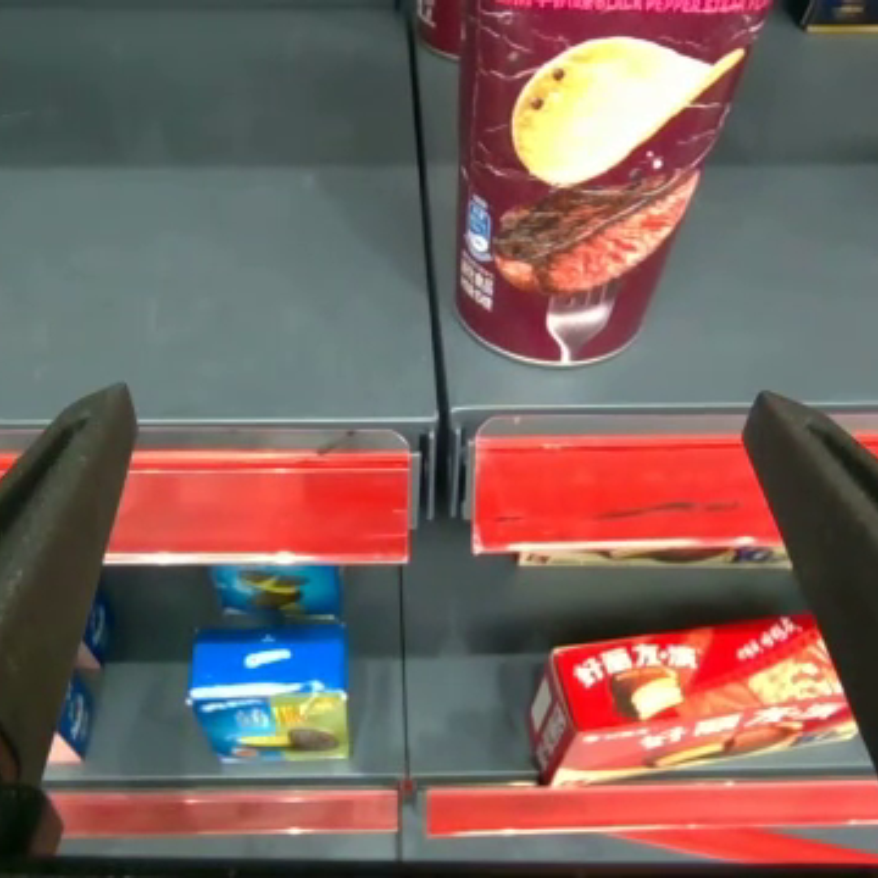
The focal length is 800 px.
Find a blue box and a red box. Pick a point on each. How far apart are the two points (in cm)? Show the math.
Blue box: at (264, 693), depth ≈ 45.2 cm
Red box: at (654, 703), depth ≈ 47.0 cm
Difference in the image plane ≈ 22.9 cm
Depth difference = 47.0 − 45.2 = 1.8 cm
Total distance = √(difference in the image plane² + depth difference²) = √(22.9² + 1.8²) = 23.0 cm
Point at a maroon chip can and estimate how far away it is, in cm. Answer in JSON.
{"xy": [601, 76], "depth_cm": 18.3}
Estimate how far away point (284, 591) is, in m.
0.569
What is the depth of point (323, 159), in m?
0.324
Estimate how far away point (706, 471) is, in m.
0.239
